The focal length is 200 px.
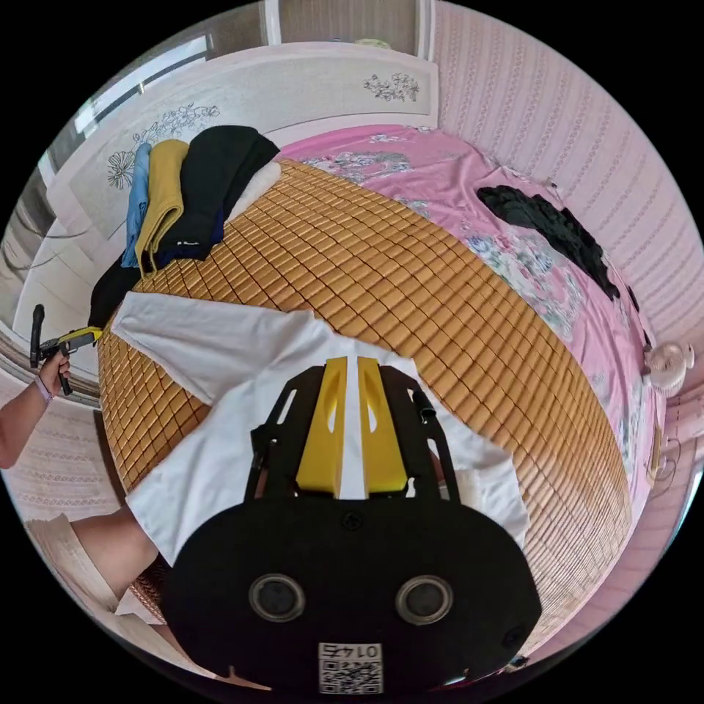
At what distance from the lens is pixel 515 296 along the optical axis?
1.081 feet

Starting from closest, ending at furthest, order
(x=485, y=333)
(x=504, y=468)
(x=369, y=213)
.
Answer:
(x=504, y=468) → (x=485, y=333) → (x=369, y=213)

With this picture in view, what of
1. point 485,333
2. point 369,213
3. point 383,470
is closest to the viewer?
point 383,470

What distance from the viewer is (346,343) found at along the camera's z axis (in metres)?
0.278

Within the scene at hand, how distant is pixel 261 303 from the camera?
1.041 feet

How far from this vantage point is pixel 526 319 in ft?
1.025

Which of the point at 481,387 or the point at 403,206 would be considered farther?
the point at 403,206

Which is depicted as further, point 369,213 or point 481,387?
point 369,213

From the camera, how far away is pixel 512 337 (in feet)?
0.986

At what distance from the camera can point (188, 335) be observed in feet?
0.982

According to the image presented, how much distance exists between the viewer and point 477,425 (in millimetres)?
256

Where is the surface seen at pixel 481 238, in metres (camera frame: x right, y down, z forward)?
(0.299, -0.280, 0.376)

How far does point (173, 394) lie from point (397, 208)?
0.592m

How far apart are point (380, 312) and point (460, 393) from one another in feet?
0.560

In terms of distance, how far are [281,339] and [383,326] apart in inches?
5.93

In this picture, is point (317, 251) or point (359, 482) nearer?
point (359, 482)

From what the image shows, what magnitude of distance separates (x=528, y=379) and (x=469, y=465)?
0.183 m

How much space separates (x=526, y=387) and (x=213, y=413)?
1.606 feet

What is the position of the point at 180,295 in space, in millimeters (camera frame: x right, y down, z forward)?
(-371, -134, 333)

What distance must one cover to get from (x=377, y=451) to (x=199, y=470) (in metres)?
0.314

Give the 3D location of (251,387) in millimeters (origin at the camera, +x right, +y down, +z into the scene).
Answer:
(-144, 40, 265)

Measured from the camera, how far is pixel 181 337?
0.298 meters

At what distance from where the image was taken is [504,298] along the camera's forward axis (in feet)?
1.072
